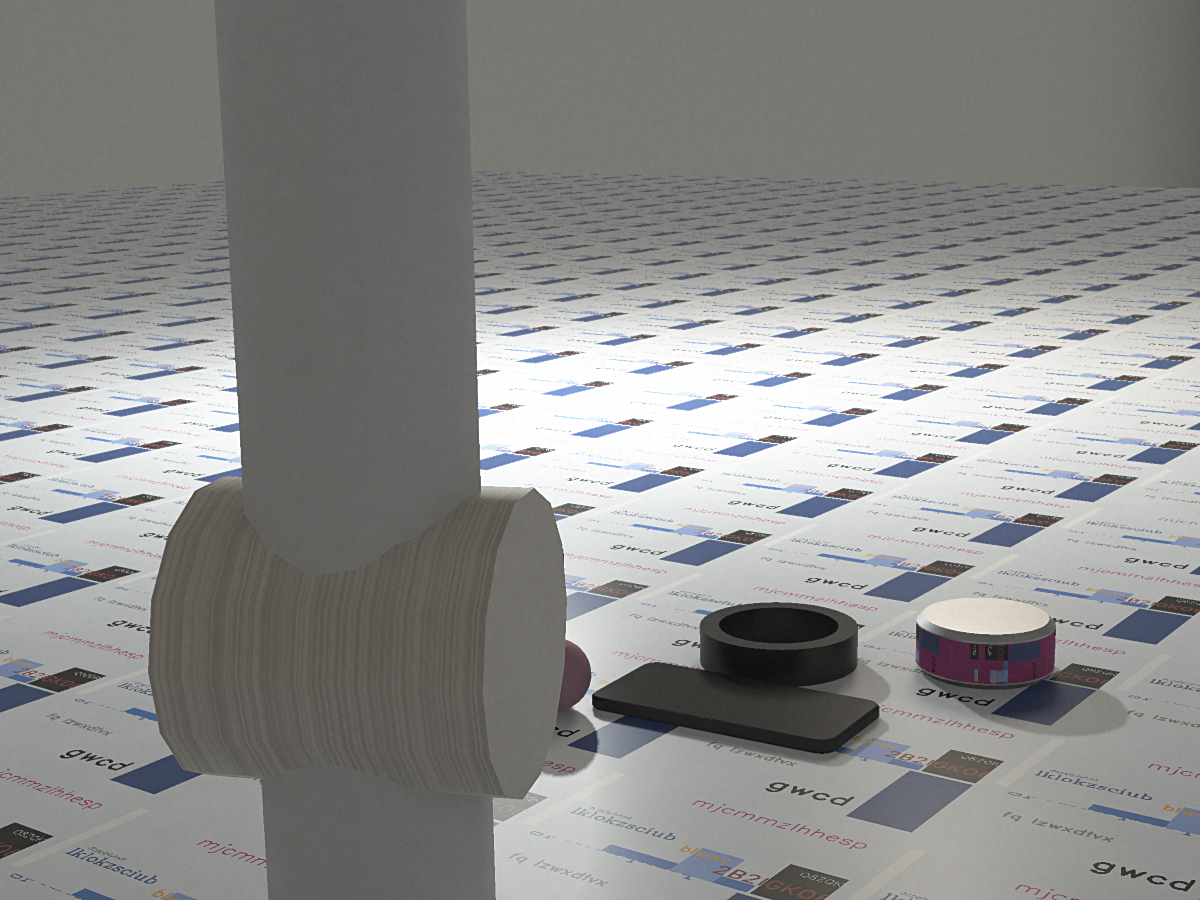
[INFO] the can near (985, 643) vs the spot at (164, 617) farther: the can near (985, 643)
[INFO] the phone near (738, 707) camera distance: 104.4 cm
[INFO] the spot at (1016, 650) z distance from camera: 108.2 cm
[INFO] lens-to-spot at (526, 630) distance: 63.4 cm
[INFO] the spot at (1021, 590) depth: 129.5 cm
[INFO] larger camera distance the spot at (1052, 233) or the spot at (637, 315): the spot at (1052, 233)
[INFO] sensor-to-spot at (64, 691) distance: 111.6 cm
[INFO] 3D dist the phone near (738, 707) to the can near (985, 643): 15.9 cm
